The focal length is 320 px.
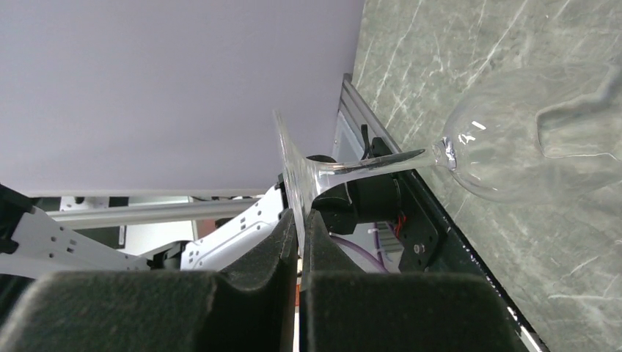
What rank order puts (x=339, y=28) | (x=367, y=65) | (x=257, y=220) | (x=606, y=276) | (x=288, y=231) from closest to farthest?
(x=288, y=231)
(x=606, y=276)
(x=257, y=220)
(x=367, y=65)
(x=339, y=28)

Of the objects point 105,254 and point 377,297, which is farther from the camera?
point 105,254

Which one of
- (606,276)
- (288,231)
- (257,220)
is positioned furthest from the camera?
(257,220)

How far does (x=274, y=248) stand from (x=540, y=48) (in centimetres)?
23.1

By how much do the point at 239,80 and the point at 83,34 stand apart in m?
0.244

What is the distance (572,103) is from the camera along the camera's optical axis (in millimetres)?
190

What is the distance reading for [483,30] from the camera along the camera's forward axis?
0.265 meters

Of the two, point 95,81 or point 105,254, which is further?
point 95,81

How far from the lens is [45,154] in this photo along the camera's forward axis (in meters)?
0.603

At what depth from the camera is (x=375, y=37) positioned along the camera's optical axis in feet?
1.572

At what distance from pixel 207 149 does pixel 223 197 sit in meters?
0.140

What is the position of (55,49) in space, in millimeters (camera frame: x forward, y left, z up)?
(495, 411, 197)

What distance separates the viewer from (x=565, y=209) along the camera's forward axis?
20.3 cm

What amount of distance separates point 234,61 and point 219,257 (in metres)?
0.340

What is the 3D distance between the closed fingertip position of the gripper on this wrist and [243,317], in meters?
0.102

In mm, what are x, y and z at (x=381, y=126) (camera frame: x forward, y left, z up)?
(471, -96, 71)

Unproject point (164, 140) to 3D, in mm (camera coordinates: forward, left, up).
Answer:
(627, 301, 68)

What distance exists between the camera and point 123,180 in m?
0.668

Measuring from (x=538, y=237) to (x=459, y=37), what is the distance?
0.617 feet

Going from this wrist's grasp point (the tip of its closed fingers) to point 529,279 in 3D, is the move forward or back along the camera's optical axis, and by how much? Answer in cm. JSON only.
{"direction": "forward", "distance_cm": 8.3}

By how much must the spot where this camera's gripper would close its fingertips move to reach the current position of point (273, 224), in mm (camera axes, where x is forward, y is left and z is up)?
(222, 44, -40)

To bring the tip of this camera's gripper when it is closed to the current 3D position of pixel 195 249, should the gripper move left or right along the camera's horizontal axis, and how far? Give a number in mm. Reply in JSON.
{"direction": "left", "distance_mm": 163}

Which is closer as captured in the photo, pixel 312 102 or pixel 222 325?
pixel 222 325

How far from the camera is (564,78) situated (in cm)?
19.7

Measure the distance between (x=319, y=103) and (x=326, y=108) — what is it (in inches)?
0.84

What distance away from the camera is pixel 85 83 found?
1.756 ft

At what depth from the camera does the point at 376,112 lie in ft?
1.605
